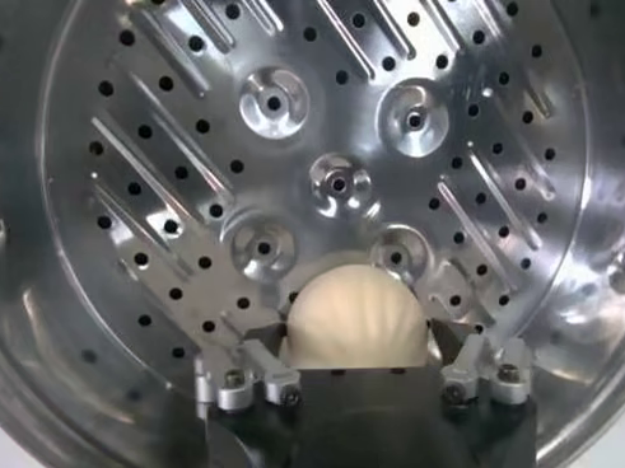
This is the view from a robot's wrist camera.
depth reading for the perforated tray located at x=322, y=165 (millimeters):
218
depth reading for the spot at x=470, y=410 (millimeters):
135
depth reading for the spot at x=211, y=258 (millimeters):
224
depth reading for the spot at x=564, y=243 (millimeters):
234
depth reading for the spot at x=583, y=205 (millimeters):
227
depth reading for the spot at x=66, y=96 (millimeters):
199
depth at the spot at x=339, y=247 (millimeters):
226
